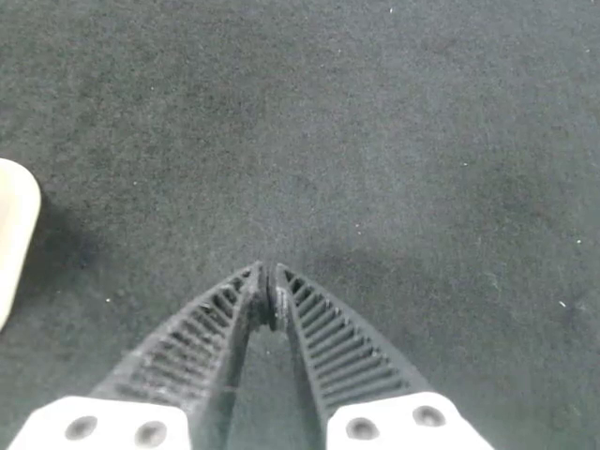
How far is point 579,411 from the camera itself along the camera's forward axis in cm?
15.5

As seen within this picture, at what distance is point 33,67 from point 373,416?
0.614 ft

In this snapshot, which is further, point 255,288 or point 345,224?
point 345,224

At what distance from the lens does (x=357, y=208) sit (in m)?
0.171

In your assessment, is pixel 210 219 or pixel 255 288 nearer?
pixel 255 288

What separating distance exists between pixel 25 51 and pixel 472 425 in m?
0.228

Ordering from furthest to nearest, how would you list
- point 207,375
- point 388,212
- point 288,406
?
point 388,212 → point 288,406 → point 207,375

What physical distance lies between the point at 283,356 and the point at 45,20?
17.4 cm

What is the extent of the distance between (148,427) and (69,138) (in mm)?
135

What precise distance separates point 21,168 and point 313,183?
0.112 meters

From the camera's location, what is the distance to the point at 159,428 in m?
0.071

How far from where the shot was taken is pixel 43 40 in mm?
181

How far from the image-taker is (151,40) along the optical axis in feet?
0.611

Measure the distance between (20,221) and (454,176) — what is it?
0.169 metres

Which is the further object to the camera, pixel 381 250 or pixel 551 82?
pixel 551 82

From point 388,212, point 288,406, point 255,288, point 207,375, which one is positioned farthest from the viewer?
point 388,212

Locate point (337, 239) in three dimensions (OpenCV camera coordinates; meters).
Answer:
(0.017, 0.009, 0.166)

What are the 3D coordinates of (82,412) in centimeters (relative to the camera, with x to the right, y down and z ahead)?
(-3.6, 3.3, 7.2)

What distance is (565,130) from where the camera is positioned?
0.191m

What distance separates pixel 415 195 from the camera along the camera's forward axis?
17.5cm

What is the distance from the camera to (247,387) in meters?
0.147

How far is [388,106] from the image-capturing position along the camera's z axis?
0.612ft

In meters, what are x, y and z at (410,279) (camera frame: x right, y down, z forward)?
(0.044, 0.024, 0.164)
